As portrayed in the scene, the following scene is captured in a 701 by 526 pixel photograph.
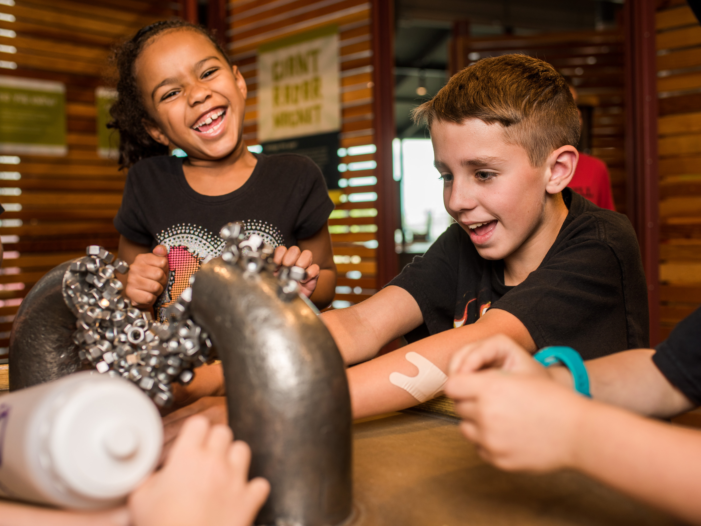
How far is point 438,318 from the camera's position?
3.93ft

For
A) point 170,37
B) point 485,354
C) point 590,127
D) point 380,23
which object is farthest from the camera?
point 590,127

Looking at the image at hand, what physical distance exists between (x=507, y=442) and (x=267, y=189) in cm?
115

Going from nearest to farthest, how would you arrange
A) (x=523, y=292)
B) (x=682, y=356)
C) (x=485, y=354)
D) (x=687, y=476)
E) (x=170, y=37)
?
(x=687, y=476) → (x=485, y=354) → (x=682, y=356) → (x=523, y=292) → (x=170, y=37)

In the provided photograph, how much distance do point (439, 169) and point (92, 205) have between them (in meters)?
3.51

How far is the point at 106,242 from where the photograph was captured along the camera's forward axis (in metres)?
4.08

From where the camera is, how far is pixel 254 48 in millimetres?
4067

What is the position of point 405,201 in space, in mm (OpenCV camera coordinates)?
(1226, -1372, 13070)

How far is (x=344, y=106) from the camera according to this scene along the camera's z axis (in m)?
3.62

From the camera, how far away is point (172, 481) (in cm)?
40

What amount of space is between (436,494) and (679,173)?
10.1ft

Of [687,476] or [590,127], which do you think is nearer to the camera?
[687,476]

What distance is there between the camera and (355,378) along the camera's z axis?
72 centimetres

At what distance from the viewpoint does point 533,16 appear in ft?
25.0

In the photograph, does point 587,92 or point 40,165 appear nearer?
point 40,165

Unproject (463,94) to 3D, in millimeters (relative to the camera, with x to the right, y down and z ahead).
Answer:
(205, -306, 1060)

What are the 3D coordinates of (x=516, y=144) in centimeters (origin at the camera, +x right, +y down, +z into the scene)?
(29, -21, 103)

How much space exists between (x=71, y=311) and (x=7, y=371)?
423 mm

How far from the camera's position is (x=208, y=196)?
1480 mm

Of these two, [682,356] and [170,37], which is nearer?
[682,356]

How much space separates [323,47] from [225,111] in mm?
2449

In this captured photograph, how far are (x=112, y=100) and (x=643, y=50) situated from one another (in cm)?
314

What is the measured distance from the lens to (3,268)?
3.69 metres
